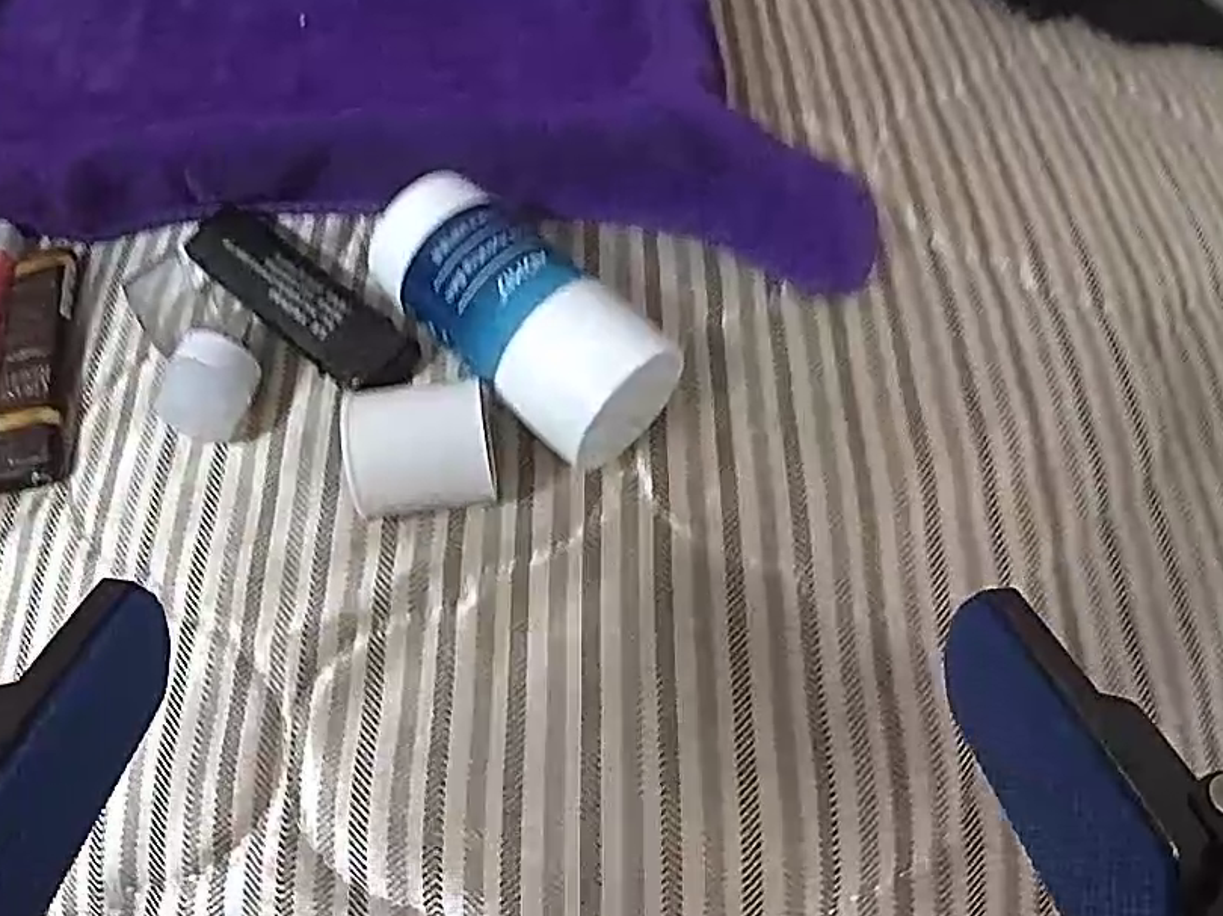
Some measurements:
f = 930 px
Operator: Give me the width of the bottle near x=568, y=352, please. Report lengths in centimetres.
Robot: Around 3.2 cm.
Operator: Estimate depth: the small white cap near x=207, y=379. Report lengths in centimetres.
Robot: Around 21.5 cm.
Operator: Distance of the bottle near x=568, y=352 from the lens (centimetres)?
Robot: Around 19.4 cm.
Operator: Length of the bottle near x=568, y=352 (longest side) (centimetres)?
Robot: Around 8.0 cm.
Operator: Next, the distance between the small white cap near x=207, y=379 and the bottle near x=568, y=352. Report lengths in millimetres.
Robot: Around 91 mm.
